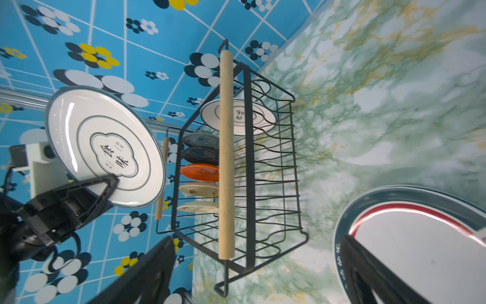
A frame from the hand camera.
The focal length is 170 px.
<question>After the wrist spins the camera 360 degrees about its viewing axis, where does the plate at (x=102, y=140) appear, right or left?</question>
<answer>left</answer>
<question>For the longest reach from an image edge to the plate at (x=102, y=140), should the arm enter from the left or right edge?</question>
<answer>right</answer>
